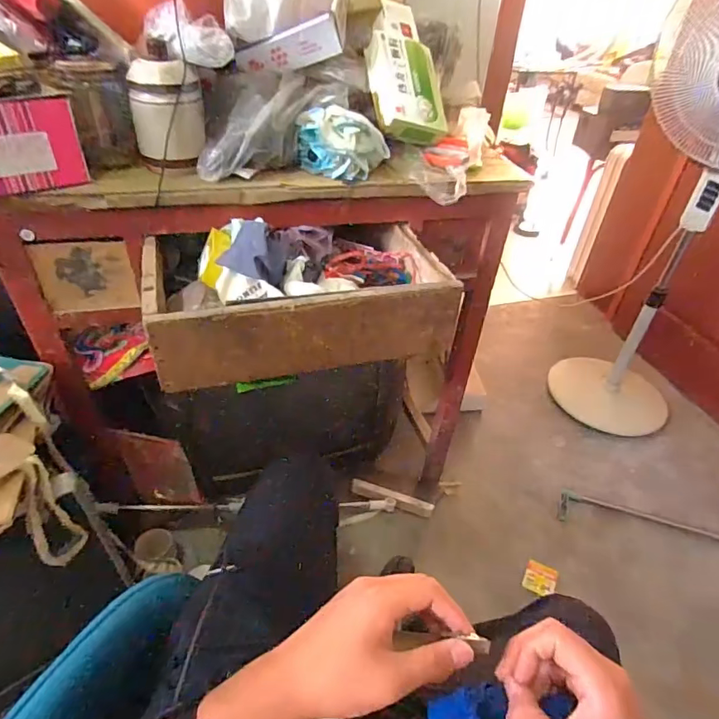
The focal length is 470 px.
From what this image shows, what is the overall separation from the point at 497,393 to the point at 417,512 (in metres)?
0.586

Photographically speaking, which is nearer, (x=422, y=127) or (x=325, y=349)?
(x=325, y=349)

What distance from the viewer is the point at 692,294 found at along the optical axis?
164.8 cm

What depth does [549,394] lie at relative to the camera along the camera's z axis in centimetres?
160.8

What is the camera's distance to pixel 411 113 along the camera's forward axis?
29.69 inches

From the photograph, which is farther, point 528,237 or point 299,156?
point 528,237

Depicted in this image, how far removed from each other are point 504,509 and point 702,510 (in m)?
0.623

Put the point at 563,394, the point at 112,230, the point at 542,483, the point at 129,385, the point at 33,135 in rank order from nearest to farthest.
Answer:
1. the point at 33,135
2. the point at 112,230
3. the point at 129,385
4. the point at 542,483
5. the point at 563,394

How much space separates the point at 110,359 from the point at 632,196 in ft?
6.056

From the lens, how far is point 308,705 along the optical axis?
0.947ft

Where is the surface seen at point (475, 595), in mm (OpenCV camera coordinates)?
(267, 542, 1065)

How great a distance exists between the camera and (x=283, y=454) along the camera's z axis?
1.185 m

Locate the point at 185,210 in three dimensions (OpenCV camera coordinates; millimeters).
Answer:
(-250, -213, 695)

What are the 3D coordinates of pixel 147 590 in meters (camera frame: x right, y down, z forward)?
(-0.235, 0.257, 0.514)

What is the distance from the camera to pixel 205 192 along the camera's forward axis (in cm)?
68.9

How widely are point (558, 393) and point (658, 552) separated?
57.8 cm

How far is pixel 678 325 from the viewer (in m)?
1.698

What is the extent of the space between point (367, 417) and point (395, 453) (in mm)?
131

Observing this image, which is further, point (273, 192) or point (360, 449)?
point (360, 449)

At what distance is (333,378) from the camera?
120.5 centimetres

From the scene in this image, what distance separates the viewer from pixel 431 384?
1381 millimetres

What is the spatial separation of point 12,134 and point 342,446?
896mm

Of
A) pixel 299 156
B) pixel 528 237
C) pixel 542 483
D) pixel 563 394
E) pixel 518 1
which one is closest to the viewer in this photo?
pixel 299 156
